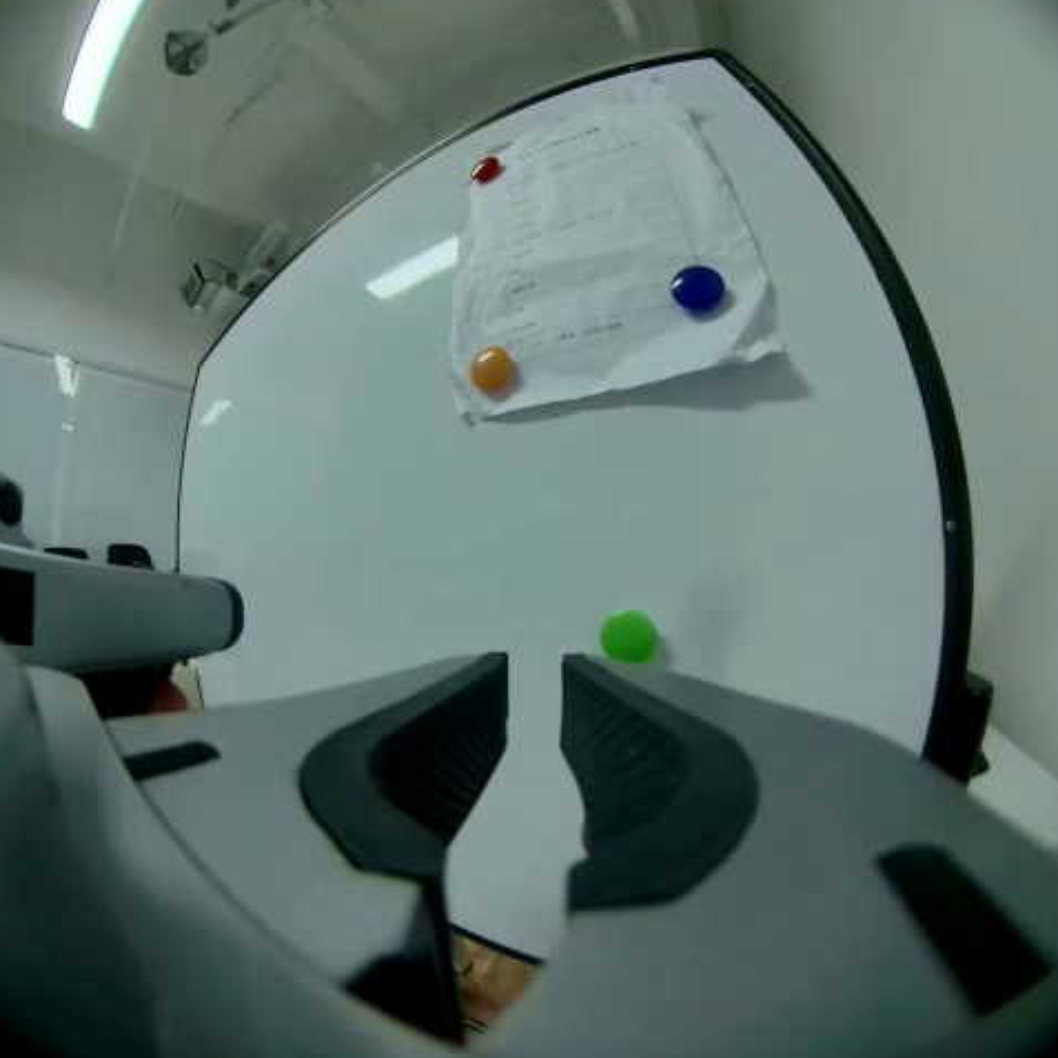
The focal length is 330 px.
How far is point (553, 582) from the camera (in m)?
0.187
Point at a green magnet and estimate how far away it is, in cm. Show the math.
Pixel: (628, 635)
Opposite edges: (599, 636), (657, 636)
Apparent size = 657 - 599 = 58 px
True size ≈ 2.9 cm
Distance = focal length * true size / apparent size = 330 * 2.9 / 58 = 16.5 cm
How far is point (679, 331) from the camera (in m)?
0.165
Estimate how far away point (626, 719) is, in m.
0.077
